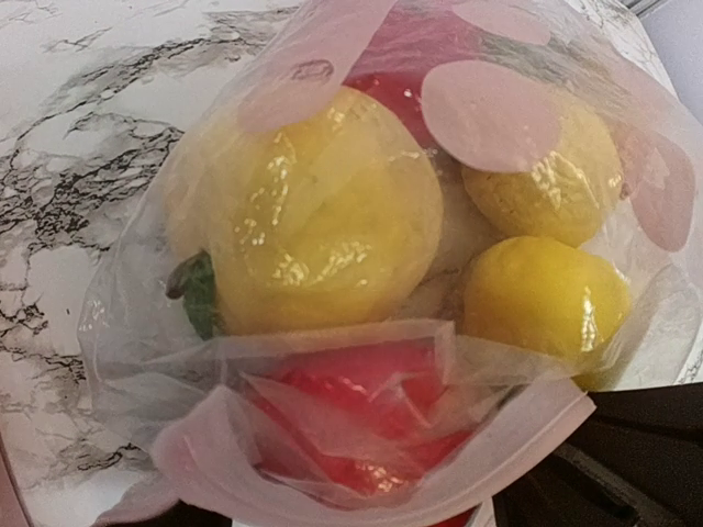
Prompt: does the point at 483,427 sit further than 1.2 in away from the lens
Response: yes

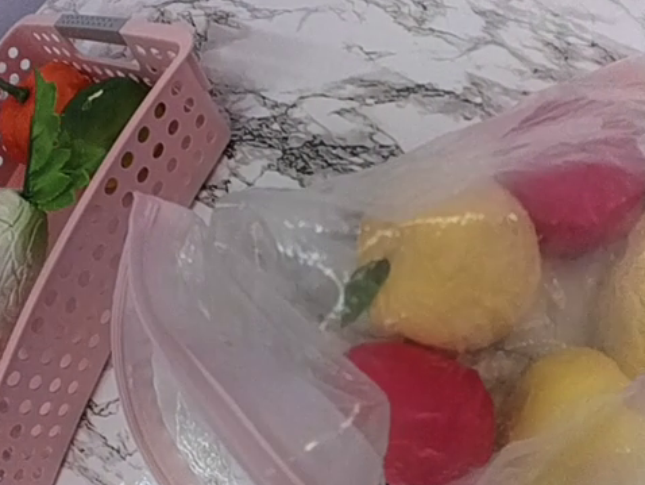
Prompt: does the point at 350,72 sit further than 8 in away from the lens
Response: yes

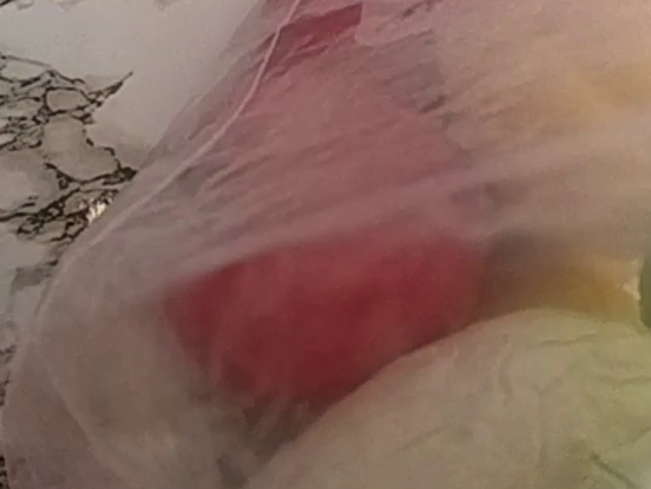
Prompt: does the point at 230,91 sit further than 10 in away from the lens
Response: no

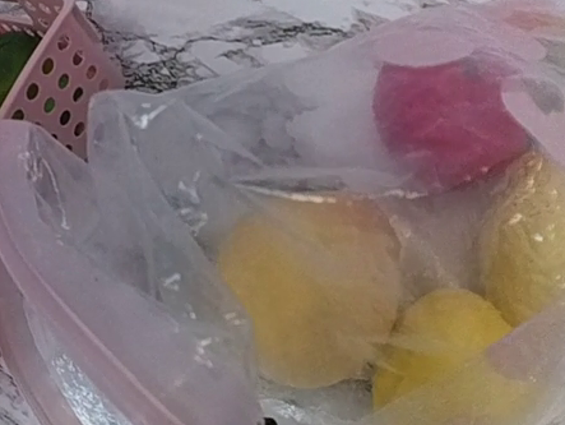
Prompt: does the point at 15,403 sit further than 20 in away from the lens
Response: no

